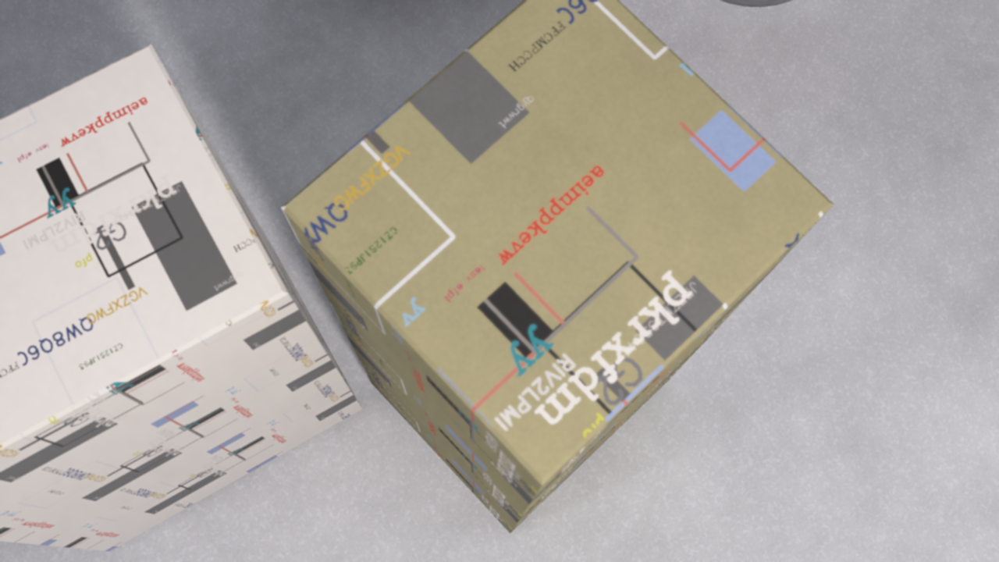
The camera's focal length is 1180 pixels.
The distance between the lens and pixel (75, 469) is 274 millimetres.
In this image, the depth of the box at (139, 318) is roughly 239 millimetres.
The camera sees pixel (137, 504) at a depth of 345 millimetres.
